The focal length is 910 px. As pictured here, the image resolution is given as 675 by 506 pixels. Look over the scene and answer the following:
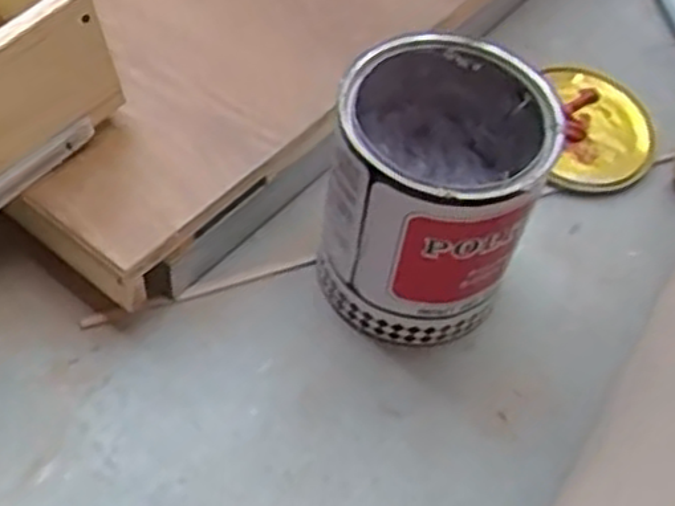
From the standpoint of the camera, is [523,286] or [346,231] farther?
[523,286]

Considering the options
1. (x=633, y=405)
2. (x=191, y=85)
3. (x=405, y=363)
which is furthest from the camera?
(x=191, y=85)

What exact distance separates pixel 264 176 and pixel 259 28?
0.179m

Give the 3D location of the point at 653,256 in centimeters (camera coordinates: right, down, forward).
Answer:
(26.9, 0.3, 78.5)

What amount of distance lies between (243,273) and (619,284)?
0.325 metres

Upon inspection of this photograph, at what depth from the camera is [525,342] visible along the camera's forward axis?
2.554ft

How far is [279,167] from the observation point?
2.652 ft

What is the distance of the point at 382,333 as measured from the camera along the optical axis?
0.755m

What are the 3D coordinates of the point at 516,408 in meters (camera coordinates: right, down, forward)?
(0.143, 0.125, 0.734)

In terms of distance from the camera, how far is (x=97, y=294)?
30.13 inches

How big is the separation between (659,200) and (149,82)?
1.597 ft

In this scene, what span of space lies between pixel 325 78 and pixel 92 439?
35.8cm

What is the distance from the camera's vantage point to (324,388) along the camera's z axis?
73.4cm

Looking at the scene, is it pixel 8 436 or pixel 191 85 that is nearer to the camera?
pixel 8 436

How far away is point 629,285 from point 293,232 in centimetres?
28.9

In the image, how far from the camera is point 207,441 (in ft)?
2.290

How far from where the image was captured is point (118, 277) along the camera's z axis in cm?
69.6

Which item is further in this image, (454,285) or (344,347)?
(344,347)

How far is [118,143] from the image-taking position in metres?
0.754

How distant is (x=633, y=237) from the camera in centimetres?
80.8

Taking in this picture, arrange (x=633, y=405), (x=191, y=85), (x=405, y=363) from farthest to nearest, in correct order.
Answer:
(x=191, y=85), (x=405, y=363), (x=633, y=405)

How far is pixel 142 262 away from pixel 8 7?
0.262m

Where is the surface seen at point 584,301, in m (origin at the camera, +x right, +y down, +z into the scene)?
(0.211, 0.041, 0.785)
